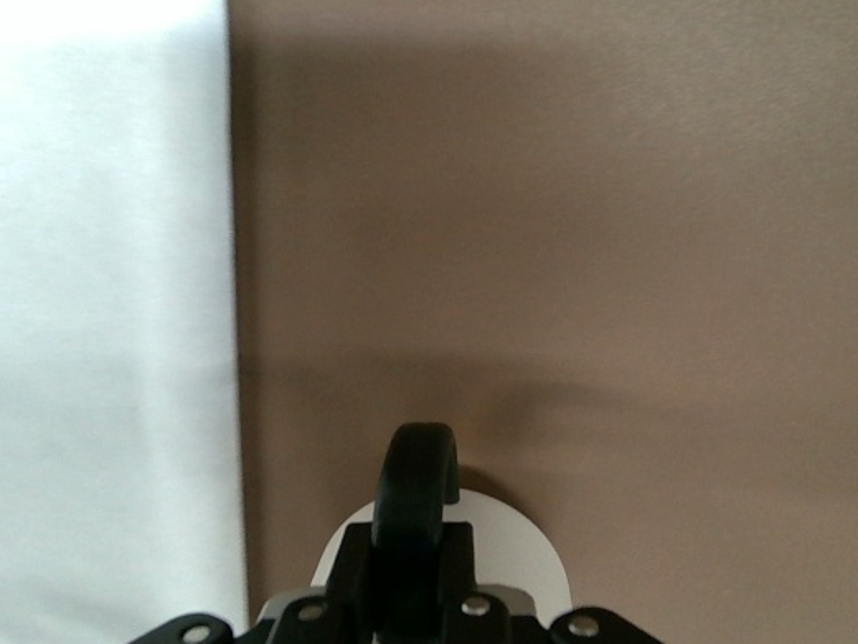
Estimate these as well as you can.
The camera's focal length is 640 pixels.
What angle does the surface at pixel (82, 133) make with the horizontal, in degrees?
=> 0
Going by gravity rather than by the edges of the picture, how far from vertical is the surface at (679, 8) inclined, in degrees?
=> 90
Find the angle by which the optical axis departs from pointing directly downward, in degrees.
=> 22
